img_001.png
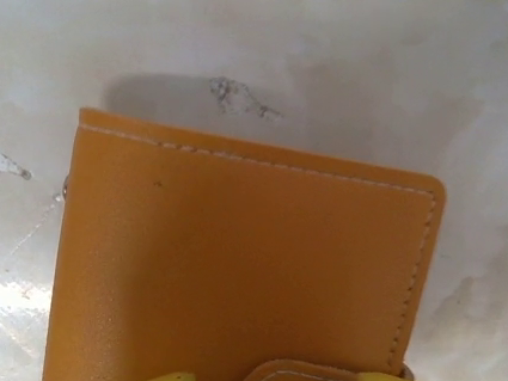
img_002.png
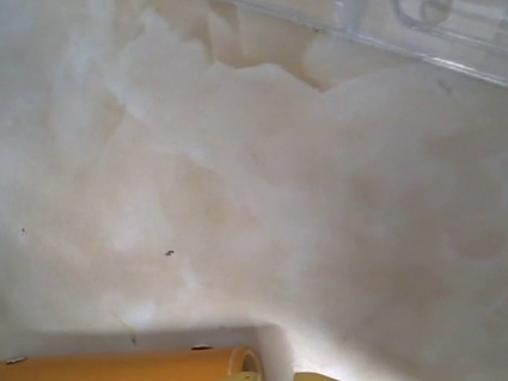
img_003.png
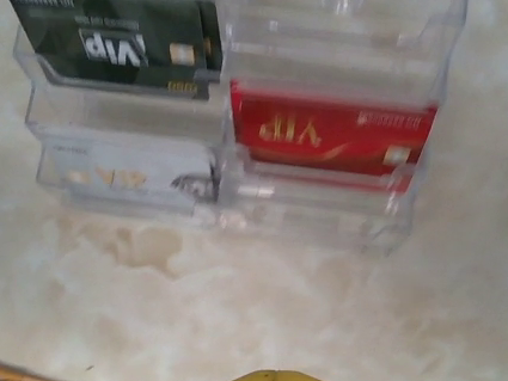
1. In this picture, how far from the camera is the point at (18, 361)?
approx. 258 millimeters
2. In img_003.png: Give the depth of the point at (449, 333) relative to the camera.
approx. 245 millimeters
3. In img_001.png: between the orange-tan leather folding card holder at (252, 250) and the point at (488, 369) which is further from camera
the point at (488, 369)
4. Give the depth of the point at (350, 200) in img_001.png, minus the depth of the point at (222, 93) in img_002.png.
-48 millimeters
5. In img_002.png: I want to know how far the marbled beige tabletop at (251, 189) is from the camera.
approx. 133 millimeters
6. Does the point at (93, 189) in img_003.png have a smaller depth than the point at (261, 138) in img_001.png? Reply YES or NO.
NO
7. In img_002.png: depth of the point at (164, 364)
approx. 128 millimeters
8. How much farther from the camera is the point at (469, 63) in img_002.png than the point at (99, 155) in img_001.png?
26 millimeters
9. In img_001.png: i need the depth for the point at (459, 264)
approx. 116 millimeters
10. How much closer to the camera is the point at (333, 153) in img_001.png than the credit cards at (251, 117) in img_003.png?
113 millimeters
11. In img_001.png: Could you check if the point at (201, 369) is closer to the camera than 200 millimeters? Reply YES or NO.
YES
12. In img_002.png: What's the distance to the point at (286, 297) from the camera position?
approx. 129 millimeters
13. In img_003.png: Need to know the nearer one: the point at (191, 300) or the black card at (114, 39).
the black card at (114, 39)
